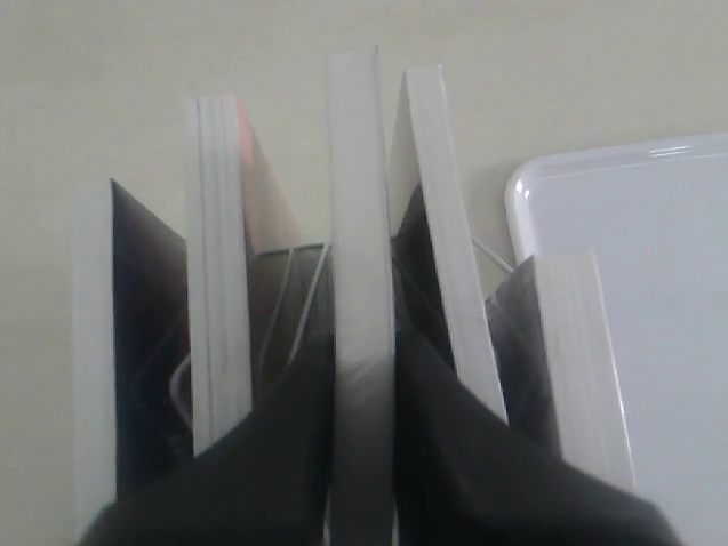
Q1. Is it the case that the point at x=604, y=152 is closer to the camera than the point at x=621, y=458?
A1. Nope

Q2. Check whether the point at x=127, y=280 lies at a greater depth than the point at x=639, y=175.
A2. Nope

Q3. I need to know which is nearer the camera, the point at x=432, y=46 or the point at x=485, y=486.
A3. The point at x=485, y=486

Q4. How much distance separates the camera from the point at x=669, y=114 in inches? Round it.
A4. Approximately 16 in

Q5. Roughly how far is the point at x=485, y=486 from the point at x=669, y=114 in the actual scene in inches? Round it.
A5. Approximately 16 in

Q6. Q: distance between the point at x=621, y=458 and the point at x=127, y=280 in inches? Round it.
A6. Approximately 5 in

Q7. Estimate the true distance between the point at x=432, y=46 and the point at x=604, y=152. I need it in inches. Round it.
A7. Approximately 6 in

